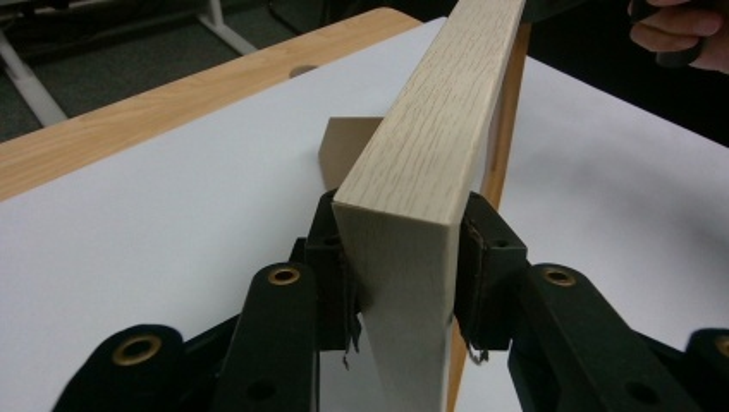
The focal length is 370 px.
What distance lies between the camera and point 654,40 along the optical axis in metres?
0.25

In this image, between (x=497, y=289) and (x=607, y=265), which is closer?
(x=497, y=289)

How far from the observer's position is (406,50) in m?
0.49

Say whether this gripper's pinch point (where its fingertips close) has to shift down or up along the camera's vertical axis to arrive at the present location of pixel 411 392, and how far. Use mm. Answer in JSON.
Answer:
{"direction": "down", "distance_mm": 45}

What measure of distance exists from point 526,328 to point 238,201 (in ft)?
0.88

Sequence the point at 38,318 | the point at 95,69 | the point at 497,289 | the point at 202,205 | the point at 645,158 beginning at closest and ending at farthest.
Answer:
the point at 497,289 < the point at 38,318 < the point at 202,205 < the point at 645,158 < the point at 95,69

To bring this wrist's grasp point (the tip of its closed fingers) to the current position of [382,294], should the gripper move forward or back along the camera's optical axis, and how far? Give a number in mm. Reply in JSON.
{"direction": "back", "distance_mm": 33}

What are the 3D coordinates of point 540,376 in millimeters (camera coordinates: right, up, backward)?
(31, -30, -65)

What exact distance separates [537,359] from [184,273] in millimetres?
246

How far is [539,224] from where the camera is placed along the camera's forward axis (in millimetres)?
320

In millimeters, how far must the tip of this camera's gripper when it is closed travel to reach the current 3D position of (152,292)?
206

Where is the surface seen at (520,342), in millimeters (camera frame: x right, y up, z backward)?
(30, -27, -72)

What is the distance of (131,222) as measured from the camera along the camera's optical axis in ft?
0.91

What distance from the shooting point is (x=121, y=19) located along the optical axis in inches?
64.04

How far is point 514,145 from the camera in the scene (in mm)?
387

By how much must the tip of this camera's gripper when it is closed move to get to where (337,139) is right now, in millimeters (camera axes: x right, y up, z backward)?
(-32, 64, -206)

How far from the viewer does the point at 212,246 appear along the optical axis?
0.27 meters

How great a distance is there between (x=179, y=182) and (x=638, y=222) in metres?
0.40

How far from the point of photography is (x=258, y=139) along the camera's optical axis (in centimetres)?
35.2

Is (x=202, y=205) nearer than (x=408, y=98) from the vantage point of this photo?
No

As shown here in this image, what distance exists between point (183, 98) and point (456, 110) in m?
0.40

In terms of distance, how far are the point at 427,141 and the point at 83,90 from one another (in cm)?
169.7

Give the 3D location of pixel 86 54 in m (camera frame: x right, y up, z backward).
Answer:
(-1.128, 0.620, -1.502)

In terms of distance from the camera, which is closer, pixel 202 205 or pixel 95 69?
pixel 202 205

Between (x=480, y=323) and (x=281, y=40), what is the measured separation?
1850 mm

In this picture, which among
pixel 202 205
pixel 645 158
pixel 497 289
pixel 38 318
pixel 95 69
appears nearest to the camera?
pixel 497 289

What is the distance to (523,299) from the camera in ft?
0.23
